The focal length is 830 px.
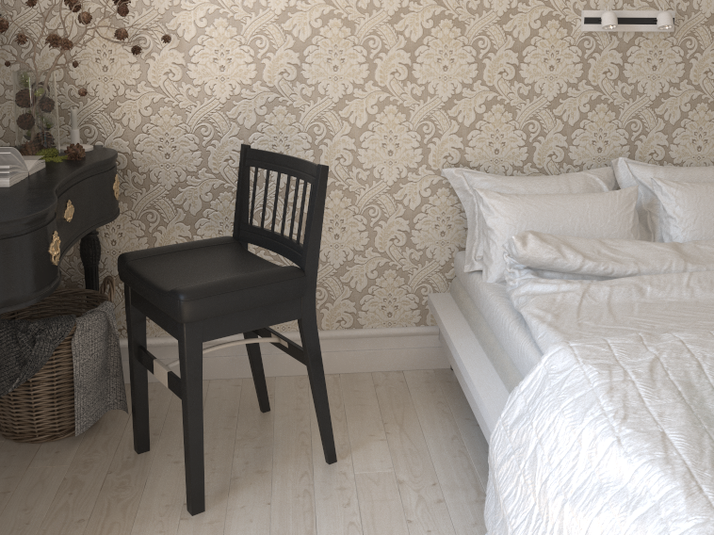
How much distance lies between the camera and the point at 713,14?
9.05ft

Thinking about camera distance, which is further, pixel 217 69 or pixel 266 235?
pixel 217 69

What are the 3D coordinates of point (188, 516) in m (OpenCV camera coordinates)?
(-0.42, 0.62, 2.21)

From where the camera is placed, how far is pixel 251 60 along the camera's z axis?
268 cm

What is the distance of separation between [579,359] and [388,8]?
143 cm

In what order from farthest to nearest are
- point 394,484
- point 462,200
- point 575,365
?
1. point 462,200
2. point 394,484
3. point 575,365

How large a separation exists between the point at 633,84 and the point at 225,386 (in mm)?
1749

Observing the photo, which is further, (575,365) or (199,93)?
(199,93)

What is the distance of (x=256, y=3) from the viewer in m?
2.63

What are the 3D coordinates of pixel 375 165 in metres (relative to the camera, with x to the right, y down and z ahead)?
(0.06, -0.35, 2.82)

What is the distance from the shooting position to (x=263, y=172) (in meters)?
2.79

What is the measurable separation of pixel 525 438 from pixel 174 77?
1628 mm

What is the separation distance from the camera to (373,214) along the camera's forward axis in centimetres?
287

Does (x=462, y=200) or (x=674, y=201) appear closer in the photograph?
(x=674, y=201)

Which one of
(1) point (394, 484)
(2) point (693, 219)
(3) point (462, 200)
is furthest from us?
(3) point (462, 200)

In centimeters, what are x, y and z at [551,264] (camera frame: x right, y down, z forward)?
(56, -1, 238)

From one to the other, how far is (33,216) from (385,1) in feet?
4.58

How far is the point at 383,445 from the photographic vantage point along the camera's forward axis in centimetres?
253

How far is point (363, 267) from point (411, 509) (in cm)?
93

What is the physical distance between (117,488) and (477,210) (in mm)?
1359

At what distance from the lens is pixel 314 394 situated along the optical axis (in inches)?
92.5

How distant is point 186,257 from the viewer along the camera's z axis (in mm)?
2363

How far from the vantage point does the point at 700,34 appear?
9.11ft
